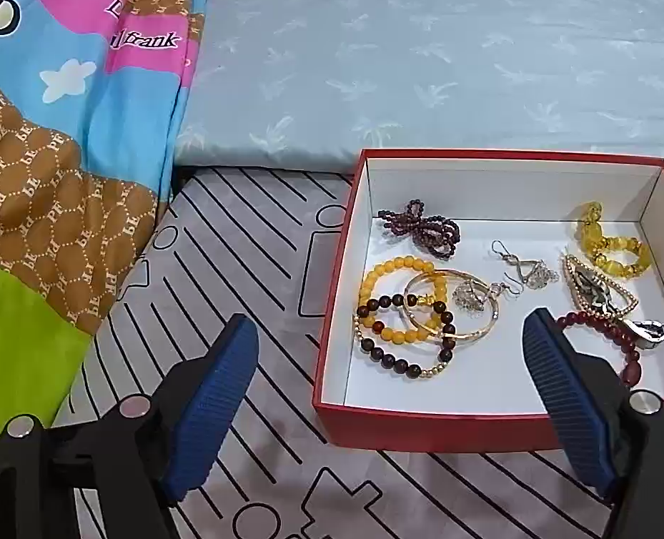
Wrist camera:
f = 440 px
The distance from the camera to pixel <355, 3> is 549 millimetres.
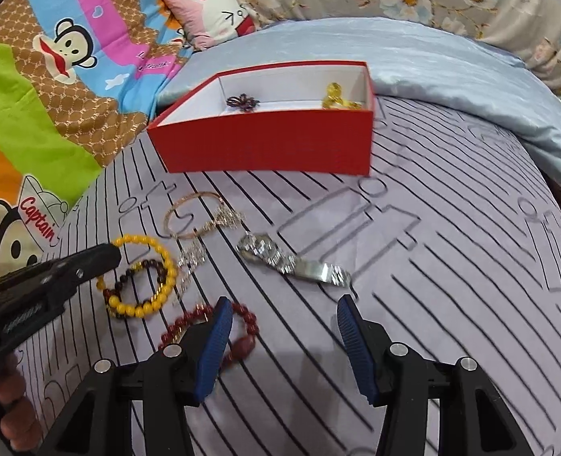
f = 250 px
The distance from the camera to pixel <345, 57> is 381 millimetres.
